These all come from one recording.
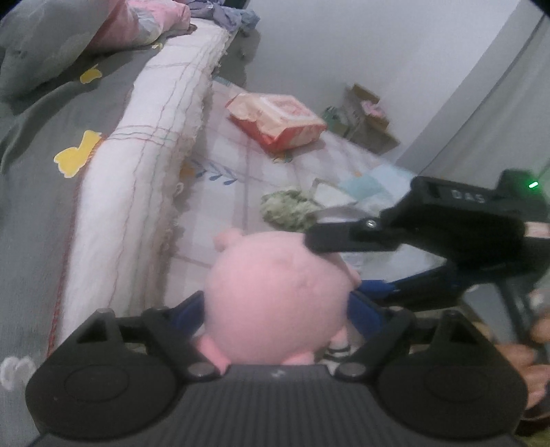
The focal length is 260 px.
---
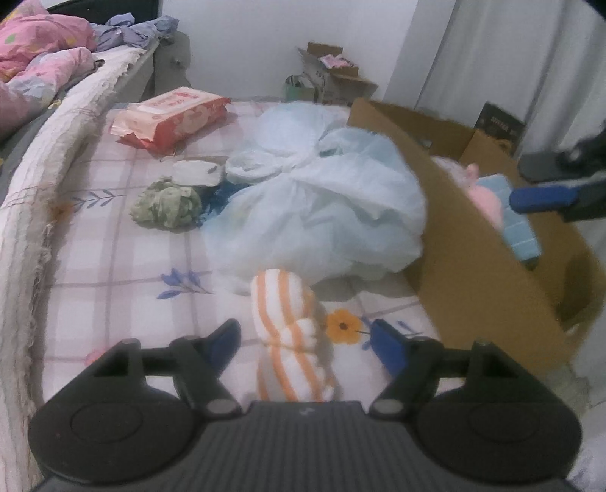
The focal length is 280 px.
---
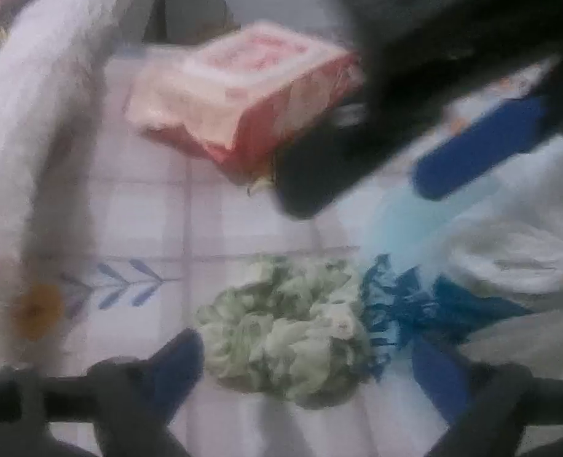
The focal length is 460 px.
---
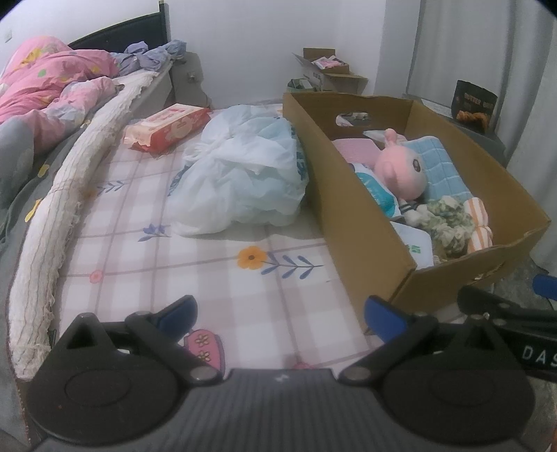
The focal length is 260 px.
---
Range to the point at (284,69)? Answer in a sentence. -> The estimated depth of the point at (284,69) from the camera is 1753 mm.
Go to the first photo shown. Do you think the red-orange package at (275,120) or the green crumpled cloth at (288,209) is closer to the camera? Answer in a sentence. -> Comparing how far the red-orange package at (275,120) and the green crumpled cloth at (288,209) are from the camera, the nearer is the green crumpled cloth.
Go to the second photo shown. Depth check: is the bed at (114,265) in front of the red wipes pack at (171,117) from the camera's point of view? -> Yes.
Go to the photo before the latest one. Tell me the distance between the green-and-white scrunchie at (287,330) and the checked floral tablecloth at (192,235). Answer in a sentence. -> The distance of the green-and-white scrunchie at (287,330) from the checked floral tablecloth at (192,235) is about 106 mm.
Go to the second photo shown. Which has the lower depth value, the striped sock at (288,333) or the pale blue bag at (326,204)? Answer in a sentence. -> Depth-wise, of the striped sock at (288,333) and the pale blue bag at (326,204), the nearer is the striped sock.
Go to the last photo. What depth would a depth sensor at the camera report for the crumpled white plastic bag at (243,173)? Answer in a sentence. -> The estimated depth of the crumpled white plastic bag at (243,173) from the camera is 285 mm.
